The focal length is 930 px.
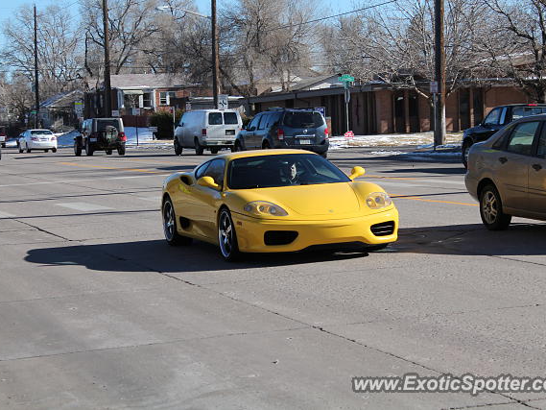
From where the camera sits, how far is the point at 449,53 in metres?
54.3

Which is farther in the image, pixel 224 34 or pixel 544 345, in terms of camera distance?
pixel 224 34

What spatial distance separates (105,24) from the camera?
194ft

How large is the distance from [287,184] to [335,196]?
76 cm

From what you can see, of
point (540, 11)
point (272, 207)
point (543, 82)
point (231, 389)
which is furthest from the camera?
point (543, 82)

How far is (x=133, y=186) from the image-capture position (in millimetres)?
22907

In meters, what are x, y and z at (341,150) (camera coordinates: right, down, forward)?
(3.24, -2.60, 44.20)

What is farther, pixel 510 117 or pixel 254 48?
pixel 254 48

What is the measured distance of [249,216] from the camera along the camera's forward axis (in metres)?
10.1

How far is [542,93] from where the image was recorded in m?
46.3

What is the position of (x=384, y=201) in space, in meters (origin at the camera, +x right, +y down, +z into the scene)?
(1.27, -0.04, 10.57)

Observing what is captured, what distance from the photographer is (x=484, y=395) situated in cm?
537

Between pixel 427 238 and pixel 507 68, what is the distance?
1519 inches

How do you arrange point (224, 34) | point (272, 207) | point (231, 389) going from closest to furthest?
1. point (231, 389)
2. point (272, 207)
3. point (224, 34)

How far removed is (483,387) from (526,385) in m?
0.26

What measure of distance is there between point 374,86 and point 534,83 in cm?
1197

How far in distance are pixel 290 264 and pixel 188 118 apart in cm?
3119

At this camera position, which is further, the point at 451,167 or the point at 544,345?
the point at 451,167

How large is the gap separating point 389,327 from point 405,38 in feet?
164

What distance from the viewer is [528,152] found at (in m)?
11.7

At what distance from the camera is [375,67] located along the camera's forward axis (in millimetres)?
55191

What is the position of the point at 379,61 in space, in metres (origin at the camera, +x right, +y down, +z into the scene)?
(6.33, -8.50, 55.19)

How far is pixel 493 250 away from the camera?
10.8m
